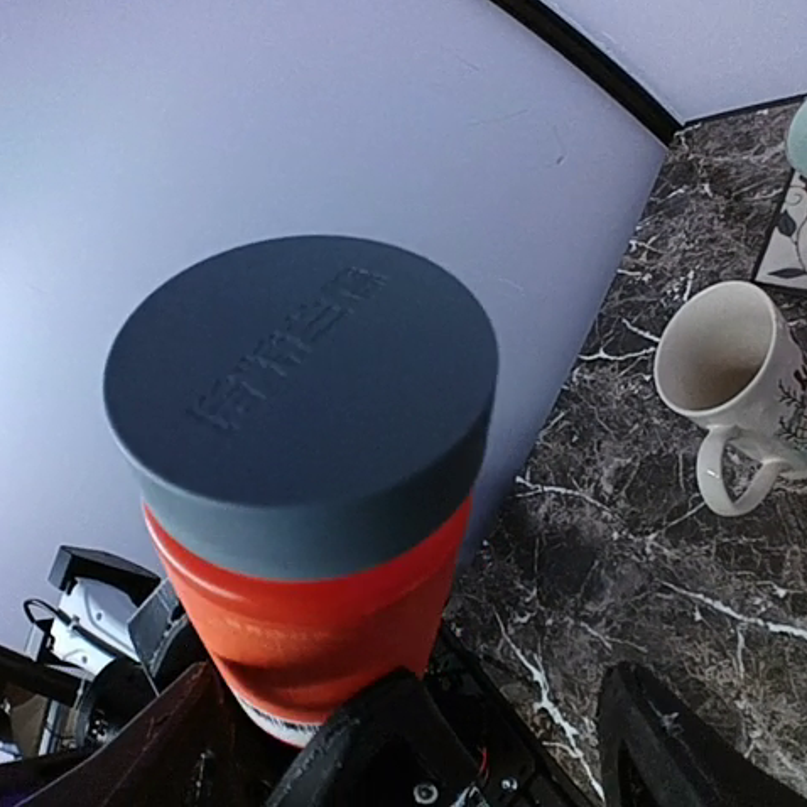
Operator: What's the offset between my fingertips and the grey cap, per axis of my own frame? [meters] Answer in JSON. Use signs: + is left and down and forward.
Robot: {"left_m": 0.013, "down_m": -0.061, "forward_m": -0.003}
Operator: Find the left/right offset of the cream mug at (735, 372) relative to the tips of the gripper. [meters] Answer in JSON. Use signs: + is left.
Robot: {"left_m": -0.218}
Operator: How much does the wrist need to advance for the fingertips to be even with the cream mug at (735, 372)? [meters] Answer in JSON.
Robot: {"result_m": 0.265}
